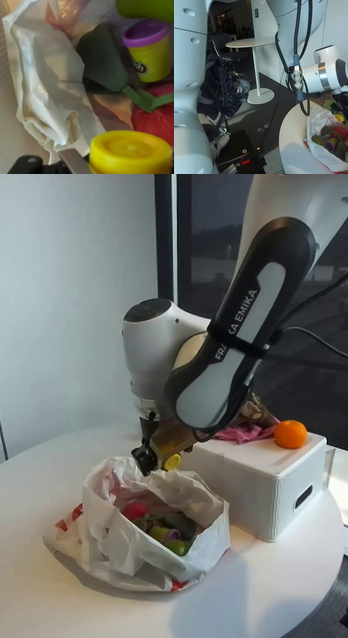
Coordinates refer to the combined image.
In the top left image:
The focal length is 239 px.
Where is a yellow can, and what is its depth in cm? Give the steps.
Pixel: (130, 166)
Edge pixels: (89, 163), (171, 171)
Apparent span = √((171 - 89)² + (171 - 163)²) = 82 px
Real span ≈ 3.7 cm
Depth = focal length × real span / apparent span = 239 × 3.7 / 82 = 10.8 cm
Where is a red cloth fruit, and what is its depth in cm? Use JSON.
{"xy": [168, 121], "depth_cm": 26.6}
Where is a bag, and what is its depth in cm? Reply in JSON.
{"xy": [40, 75], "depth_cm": 22.9}
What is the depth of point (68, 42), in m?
0.275
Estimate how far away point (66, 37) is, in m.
0.280
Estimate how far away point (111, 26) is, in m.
0.277
